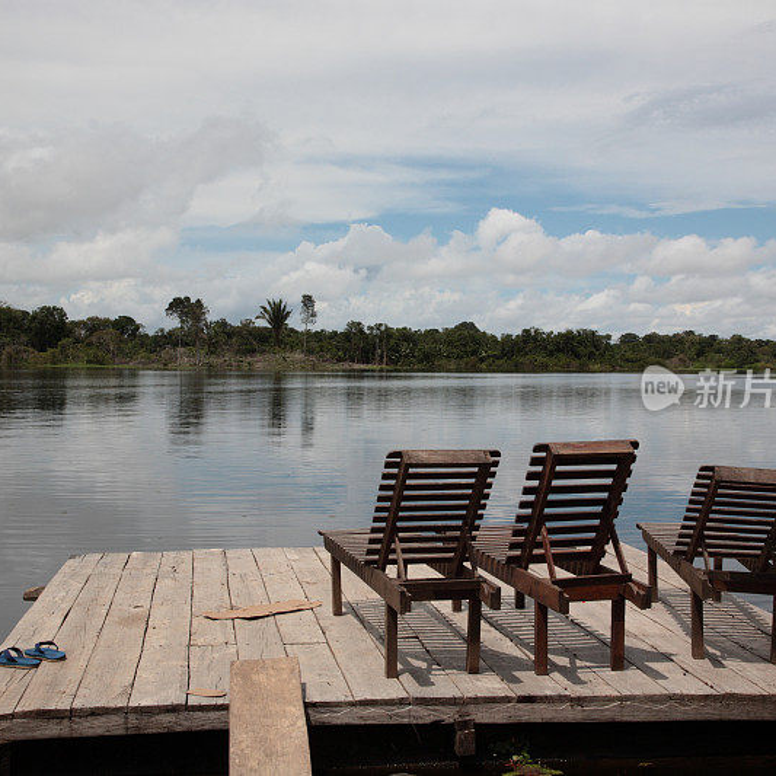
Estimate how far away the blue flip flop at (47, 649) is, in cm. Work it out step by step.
Opposite edges: (24, 652), (65, 652)
True size ≈ 25.7 cm
Apparent size = 65 − 24 = 41 px
Focal length ≈ 930 px
Distance = focal length × true size ÷ apparent size = 930 × 25.7 ÷ 41 = 583.0 cm
